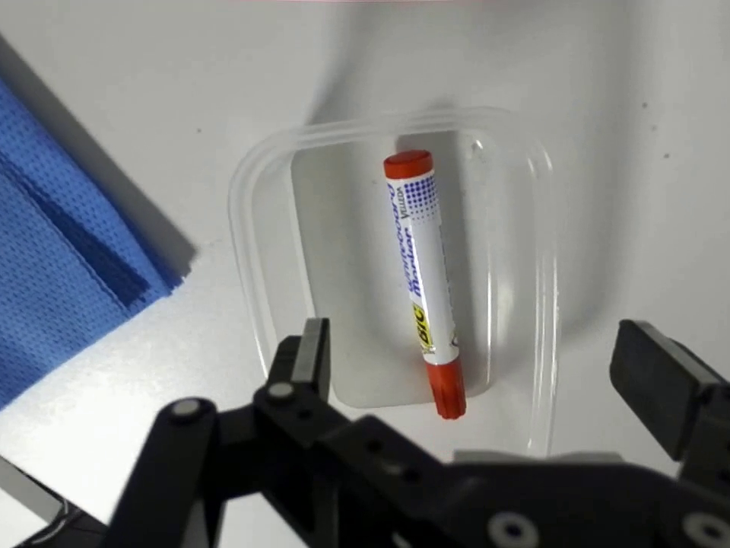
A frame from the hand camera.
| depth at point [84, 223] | 242 millimeters. |
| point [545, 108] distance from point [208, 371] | 199 millimeters. |
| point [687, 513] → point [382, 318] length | 199 millimeters. |
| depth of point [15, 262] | 247 millimeters. |
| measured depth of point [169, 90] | 221 millimeters. |
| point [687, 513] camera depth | 74 millimeters. |
